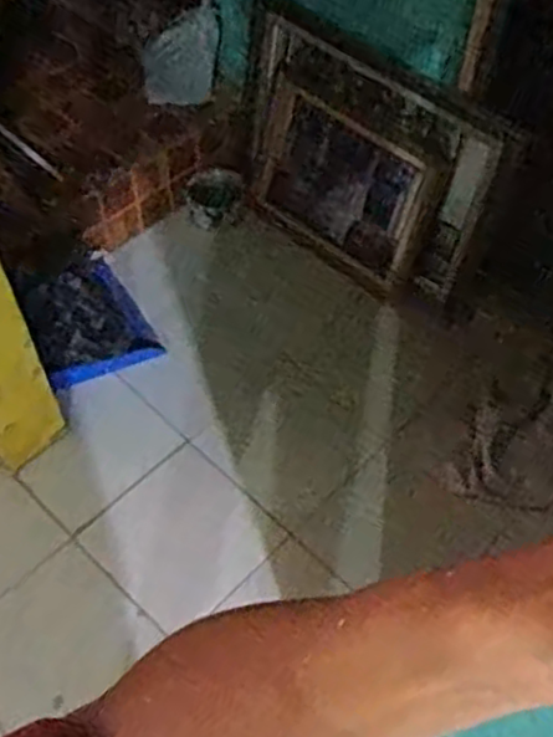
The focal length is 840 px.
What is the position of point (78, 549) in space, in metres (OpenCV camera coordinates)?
(-0.372, 0.341, 1.608)

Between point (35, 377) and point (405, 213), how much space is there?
0.873 meters

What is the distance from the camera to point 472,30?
1.565 metres

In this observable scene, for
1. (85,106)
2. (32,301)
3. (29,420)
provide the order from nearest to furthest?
(29,420) → (32,301) → (85,106)

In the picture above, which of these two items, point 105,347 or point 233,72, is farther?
point 233,72

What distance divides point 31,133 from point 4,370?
2.381 ft

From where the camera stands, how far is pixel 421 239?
1.851m

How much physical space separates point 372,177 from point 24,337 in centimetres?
87.5

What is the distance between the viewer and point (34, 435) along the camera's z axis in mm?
1642

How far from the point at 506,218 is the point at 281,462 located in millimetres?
694

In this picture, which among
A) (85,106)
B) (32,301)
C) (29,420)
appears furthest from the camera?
(85,106)

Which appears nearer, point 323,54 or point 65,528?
point 65,528

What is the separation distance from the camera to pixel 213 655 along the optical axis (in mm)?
339

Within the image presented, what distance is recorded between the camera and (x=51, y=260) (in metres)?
1.941

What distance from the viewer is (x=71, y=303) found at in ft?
5.745

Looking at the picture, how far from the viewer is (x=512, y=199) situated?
174.1cm

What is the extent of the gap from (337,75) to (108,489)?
1.017m

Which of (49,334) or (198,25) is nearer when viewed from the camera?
(49,334)

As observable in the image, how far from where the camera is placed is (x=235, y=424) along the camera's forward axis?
5.931 ft

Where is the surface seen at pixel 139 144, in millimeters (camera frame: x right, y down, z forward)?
(-323, -531, 2003)

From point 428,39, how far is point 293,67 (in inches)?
14.63

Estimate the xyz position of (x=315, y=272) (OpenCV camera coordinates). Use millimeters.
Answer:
(92, -227, 1988)

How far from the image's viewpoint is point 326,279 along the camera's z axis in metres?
1.961
